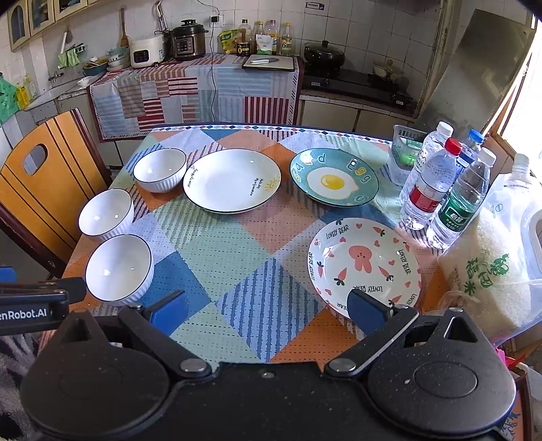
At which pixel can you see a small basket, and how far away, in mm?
[407,149], 483 mm

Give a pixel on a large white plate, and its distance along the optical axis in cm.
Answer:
[232,180], 51.9 cm

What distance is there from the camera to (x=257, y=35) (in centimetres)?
123.5

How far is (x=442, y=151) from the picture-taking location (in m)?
0.349

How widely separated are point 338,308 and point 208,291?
200mm

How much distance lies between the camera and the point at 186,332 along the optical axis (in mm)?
336

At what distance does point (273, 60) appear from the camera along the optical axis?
1.211m

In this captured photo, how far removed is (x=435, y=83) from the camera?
90.3 cm

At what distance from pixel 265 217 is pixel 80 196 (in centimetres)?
55.4

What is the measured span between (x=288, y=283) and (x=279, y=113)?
4.093ft

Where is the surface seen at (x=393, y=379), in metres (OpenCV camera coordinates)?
(0.030, 0.034, 0.047)

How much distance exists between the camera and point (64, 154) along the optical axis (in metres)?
0.498

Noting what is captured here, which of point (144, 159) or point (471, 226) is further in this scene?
point (144, 159)

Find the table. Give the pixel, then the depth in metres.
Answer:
(237, 244), 0.436 metres

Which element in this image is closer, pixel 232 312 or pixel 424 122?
pixel 232 312

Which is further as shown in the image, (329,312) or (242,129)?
(242,129)

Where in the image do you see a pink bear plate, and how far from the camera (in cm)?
[364, 264], 41.3 cm

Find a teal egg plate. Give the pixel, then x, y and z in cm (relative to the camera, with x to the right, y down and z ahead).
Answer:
[334,177], at (15.2, -13.2, 55.3)

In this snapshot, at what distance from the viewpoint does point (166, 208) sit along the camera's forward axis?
488 millimetres

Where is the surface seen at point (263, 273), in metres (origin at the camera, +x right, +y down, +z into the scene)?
(-0.007, 0.062, 0.403)

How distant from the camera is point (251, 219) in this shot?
47.5 centimetres

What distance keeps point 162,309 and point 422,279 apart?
17.71 inches
